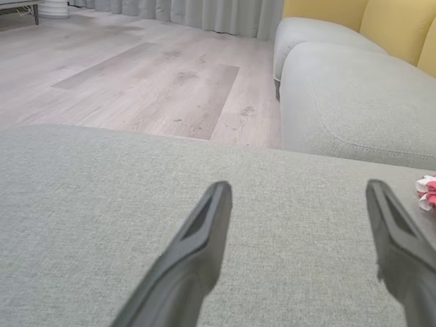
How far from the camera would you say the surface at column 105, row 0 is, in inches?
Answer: About 138.6 in.
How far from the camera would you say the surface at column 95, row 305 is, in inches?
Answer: About 8.6 in.
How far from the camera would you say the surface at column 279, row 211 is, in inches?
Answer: About 11.8 in.
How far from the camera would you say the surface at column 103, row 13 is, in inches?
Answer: About 137.2 in.
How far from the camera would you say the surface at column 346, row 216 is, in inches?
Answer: About 11.7 in.
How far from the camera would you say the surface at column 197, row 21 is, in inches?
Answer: About 136.5 in.
